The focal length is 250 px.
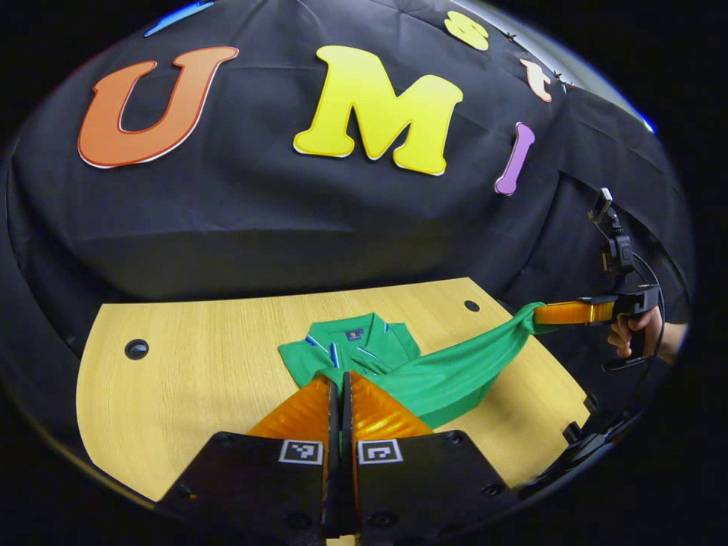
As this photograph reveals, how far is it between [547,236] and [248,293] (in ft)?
3.601

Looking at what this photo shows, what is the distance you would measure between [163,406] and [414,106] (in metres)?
0.770

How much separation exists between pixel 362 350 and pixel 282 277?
0.799 ft

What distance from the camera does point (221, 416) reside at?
25.0 centimetres

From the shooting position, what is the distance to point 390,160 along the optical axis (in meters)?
0.445

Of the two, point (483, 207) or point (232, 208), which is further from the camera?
point (483, 207)

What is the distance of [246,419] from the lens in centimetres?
26.2

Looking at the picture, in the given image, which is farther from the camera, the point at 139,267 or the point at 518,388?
the point at 518,388

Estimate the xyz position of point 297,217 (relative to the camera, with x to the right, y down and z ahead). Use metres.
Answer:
(-0.124, -0.121, 0.436)

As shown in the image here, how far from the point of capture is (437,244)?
2.087 feet

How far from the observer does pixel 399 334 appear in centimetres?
50.5

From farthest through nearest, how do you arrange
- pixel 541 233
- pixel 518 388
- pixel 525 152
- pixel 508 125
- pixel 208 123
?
1. pixel 541 233
2. pixel 525 152
3. pixel 508 125
4. pixel 518 388
5. pixel 208 123

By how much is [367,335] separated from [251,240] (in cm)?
31.8

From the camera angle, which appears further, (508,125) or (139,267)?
(508,125)

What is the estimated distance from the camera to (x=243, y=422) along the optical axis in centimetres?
25.7

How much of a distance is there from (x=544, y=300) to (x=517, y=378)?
0.642m

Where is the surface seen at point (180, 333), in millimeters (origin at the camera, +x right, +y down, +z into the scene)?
(-353, 132, 359)

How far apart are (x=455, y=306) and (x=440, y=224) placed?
262 mm

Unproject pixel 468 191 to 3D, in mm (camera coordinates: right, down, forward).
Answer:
(269, -235, 548)

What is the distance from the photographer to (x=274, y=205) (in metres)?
0.405

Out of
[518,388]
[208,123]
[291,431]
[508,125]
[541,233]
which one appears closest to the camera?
[291,431]

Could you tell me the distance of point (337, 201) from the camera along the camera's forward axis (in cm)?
44.9

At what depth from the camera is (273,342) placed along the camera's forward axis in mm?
415
